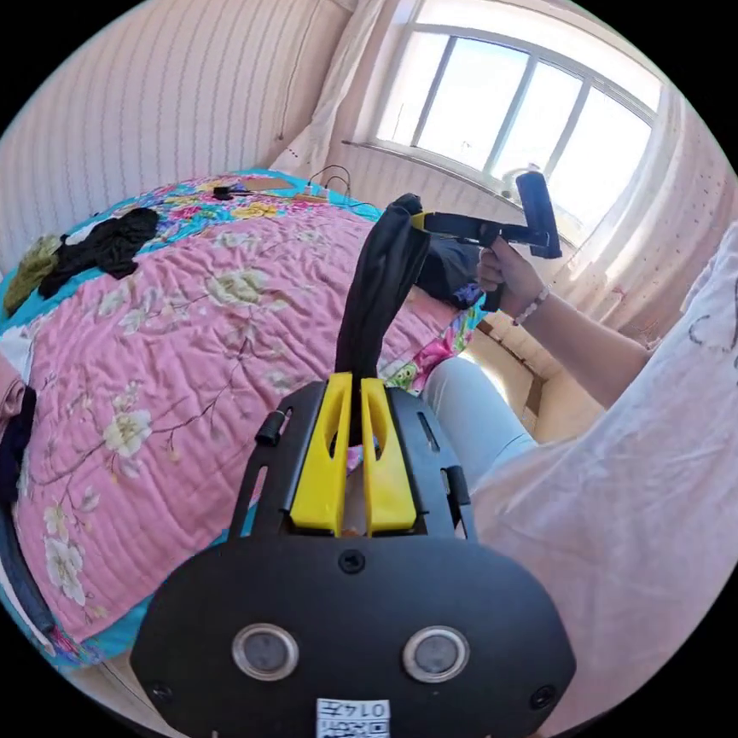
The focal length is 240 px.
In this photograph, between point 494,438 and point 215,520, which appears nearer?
point 215,520

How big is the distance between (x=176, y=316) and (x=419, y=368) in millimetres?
569

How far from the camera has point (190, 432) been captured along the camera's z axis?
31.0 centimetres

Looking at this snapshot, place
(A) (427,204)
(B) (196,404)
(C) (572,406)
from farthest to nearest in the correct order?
1. (A) (427,204)
2. (C) (572,406)
3. (B) (196,404)

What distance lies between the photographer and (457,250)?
69.0 centimetres

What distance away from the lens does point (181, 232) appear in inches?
25.51

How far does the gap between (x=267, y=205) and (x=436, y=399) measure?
111.5 centimetres

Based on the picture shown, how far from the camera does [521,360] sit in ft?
5.324

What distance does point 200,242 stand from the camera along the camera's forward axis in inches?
23.25

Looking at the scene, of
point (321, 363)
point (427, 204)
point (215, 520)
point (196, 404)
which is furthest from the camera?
point (427, 204)

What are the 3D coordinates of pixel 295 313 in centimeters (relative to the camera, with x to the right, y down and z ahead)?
(-15.9, -12.1, 50.1)

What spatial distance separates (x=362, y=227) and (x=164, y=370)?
0.907 metres

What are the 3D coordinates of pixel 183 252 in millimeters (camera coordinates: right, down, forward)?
(-546, -350, 536)

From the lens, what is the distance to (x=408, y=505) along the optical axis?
0.209 ft

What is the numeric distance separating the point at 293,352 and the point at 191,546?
367 mm

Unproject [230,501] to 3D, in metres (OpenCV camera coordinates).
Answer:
(-0.192, 0.184, 0.272)

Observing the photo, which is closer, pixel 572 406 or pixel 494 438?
pixel 494 438

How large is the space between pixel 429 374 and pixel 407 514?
532mm

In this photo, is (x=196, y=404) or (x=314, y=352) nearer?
(x=196, y=404)

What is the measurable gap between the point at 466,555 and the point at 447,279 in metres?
0.680

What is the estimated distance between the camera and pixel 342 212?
3.276 ft

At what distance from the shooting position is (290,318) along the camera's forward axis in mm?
489

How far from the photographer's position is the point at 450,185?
1.282 metres
